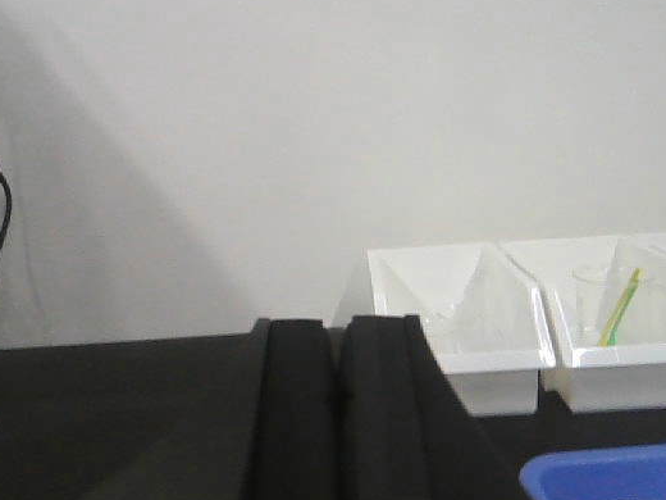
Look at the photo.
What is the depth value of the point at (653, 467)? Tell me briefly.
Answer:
Somewhere near 45.6 cm.
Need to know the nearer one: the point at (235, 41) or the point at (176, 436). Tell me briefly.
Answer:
It looks like the point at (176, 436) is nearer.
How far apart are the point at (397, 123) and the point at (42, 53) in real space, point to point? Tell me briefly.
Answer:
Best guess: 45.6 cm.
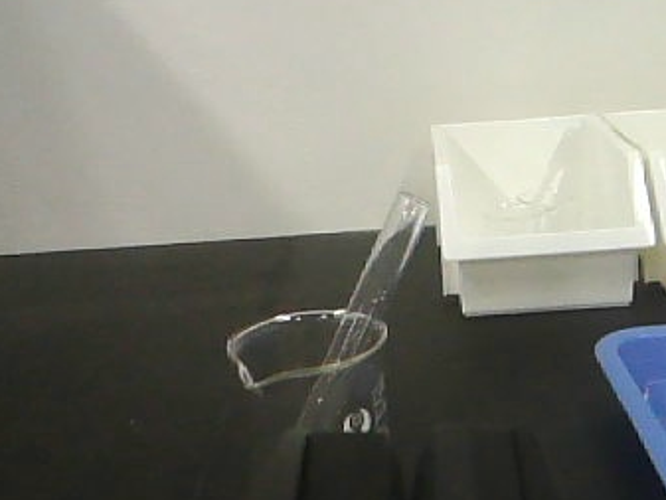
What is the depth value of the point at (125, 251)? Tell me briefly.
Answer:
Somewhere near 98.4 cm.
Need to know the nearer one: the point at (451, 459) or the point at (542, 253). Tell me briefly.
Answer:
It looks like the point at (451, 459) is nearer.
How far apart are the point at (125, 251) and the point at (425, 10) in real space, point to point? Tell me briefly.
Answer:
Best guess: 37.7 cm.
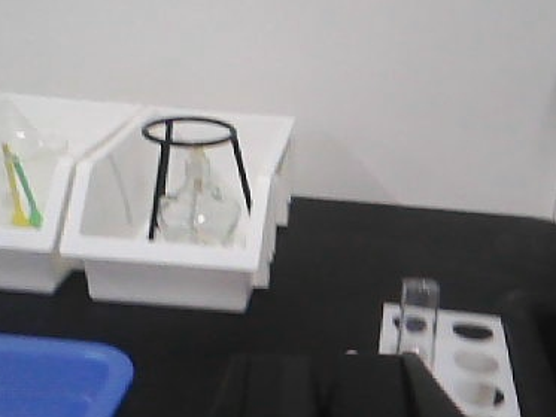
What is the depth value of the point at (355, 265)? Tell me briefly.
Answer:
Somewhere near 68.8 cm.
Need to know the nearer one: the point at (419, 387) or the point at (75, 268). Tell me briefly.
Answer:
It looks like the point at (419, 387) is nearer.
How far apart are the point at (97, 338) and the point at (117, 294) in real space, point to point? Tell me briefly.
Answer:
Best guess: 5.2 cm.
